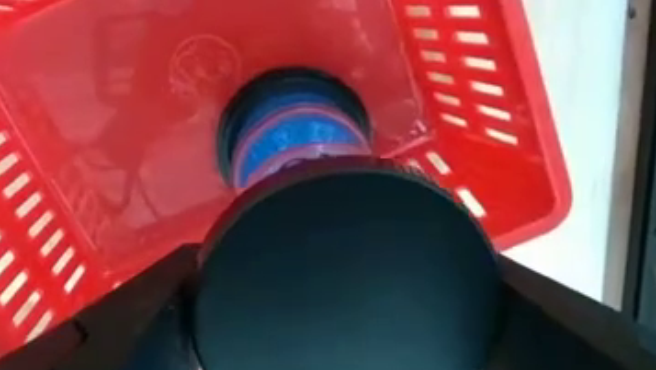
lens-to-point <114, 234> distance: 19.6 centimeters.
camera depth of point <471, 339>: 9.5 centimeters.
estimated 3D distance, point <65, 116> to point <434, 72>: 11.4 centimeters.
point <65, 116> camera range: 18.0 centimeters.
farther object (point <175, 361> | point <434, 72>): Point <434, 72>.
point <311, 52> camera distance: 18.6 centimeters.
